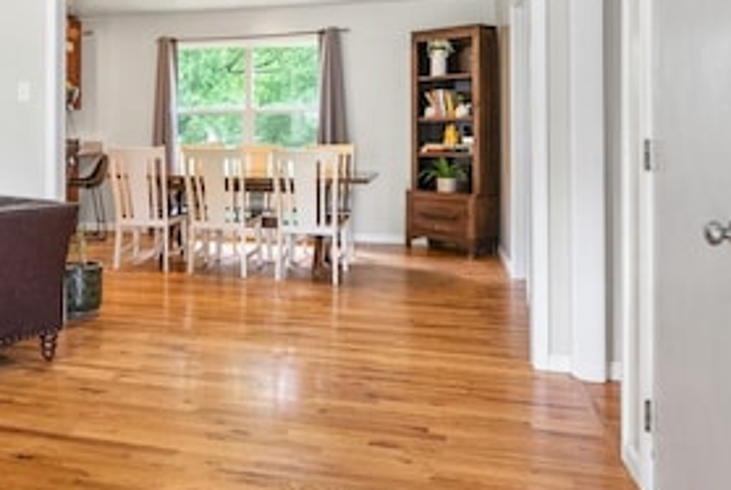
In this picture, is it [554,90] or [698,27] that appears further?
[554,90]

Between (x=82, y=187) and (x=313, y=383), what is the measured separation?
4878 millimetres

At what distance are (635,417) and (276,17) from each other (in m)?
5.76

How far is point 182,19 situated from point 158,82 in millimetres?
723

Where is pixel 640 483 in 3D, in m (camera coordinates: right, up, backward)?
(0.77, -0.68, -2.59)

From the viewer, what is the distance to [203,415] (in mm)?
2856

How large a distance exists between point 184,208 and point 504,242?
2.68 meters

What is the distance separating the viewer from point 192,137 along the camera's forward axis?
7.66 m

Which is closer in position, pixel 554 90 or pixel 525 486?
pixel 525 486

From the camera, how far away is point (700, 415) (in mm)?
2107

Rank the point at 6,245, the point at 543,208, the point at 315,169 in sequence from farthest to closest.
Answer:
the point at 315,169 → the point at 543,208 → the point at 6,245

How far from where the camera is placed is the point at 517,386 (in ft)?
11.3

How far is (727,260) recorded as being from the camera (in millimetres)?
1873

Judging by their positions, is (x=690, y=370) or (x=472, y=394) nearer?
(x=690, y=370)

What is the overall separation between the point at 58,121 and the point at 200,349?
1527 mm

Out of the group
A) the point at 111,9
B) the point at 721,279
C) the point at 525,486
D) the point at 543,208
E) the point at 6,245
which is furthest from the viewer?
the point at 111,9

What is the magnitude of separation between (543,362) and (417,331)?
2.39 ft

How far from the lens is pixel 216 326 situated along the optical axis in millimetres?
4074

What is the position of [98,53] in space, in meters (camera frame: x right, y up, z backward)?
(-2.93, 2.09, -7.58)

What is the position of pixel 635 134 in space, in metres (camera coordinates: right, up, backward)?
(0.77, 0.35, -2.40)

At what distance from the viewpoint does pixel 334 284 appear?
209 inches

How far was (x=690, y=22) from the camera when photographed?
6.50 feet

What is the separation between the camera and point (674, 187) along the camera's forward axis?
7.07 feet
